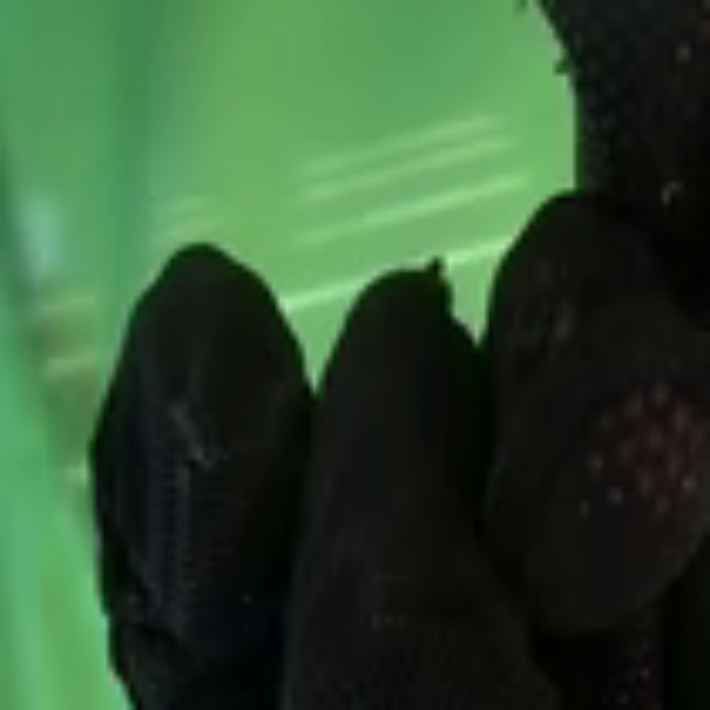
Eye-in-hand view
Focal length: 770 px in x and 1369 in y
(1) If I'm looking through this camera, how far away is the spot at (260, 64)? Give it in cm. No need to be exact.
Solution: 47 cm
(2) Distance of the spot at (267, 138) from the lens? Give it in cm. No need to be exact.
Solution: 48 cm
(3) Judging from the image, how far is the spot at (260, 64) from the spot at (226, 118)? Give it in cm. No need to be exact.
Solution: 3 cm
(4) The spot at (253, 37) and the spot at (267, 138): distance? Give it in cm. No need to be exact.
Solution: 3 cm
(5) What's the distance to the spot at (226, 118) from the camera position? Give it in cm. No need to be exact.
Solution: 48 cm
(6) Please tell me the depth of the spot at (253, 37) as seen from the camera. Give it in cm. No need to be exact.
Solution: 47 cm
